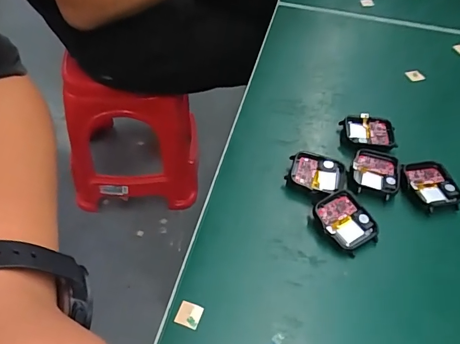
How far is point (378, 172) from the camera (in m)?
0.331
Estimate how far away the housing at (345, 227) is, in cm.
30.5
